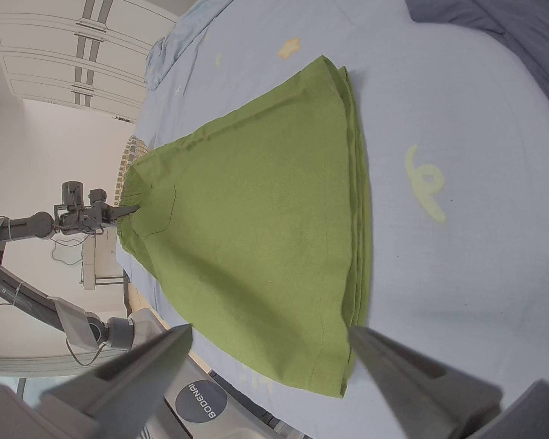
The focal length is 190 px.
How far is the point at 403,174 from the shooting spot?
0.381 ft

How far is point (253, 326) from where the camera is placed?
0.152 meters

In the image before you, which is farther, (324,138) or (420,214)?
(324,138)

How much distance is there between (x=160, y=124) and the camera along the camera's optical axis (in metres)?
0.529

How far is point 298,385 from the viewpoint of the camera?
121mm

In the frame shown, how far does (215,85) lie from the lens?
31.7cm

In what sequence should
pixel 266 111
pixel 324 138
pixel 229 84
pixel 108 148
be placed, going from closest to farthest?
1. pixel 324 138
2. pixel 266 111
3. pixel 229 84
4. pixel 108 148

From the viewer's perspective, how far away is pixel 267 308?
162mm

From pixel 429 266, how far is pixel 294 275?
0.098m

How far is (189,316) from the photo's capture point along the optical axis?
0.208 m

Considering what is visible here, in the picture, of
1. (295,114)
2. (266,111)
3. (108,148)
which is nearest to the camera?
(295,114)

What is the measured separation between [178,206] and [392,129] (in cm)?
31.3

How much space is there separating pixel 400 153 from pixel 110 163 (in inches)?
155.42

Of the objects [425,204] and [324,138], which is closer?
[425,204]

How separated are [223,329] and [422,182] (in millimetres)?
202

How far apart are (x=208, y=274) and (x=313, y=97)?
213 mm

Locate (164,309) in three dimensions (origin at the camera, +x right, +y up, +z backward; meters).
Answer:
(-0.232, -0.186, -0.348)

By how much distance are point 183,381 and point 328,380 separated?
0.273 meters

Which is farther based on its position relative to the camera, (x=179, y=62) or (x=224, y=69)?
(x=179, y=62)

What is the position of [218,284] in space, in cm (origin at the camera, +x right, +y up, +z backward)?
(-5.9, -6.8, -19.5)

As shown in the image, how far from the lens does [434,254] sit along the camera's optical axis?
9.7 centimetres

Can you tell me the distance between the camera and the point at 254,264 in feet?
0.606

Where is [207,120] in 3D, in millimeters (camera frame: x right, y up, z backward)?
(-115, 175, -312)
